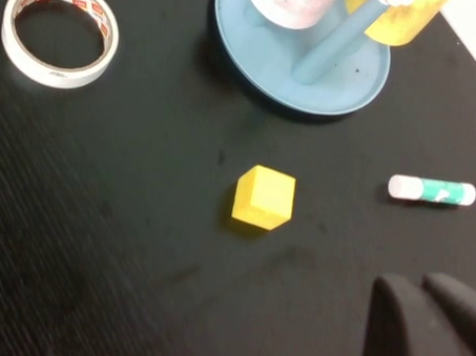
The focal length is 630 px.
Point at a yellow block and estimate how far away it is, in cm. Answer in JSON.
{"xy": [266, 190], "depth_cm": 47.6}
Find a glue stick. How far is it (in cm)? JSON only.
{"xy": [404, 187], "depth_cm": 53.9}
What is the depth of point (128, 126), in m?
0.495
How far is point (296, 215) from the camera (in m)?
0.514
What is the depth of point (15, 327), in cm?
41.3
